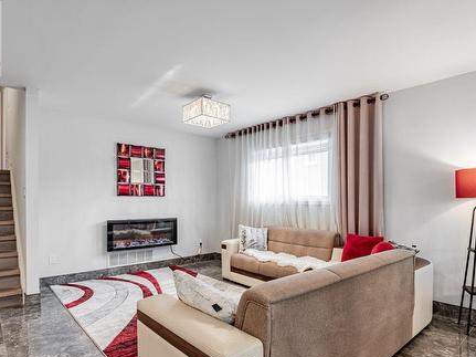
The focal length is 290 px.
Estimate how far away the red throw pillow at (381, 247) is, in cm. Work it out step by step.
Opposite edges: (370, 253), (394, 247)
True size: about 23.4 cm
Apparent size = sqrt((394 - 370)^2 + (253 - 247)^2) = 25 px
Depth = focal length * true size / apparent size = 290 * 23.4 / 25 = 271.4 cm
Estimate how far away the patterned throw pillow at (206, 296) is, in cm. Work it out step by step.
Opposite edges: (173, 279), (237, 307)
True size: about 37.2 cm
Apparent size = sqrt((237 - 173)^2 + (307 - 279)^2) = 70 px
Depth = focal length * true size / apparent size = 290 * 37.2 / 70 = 154.1 cm
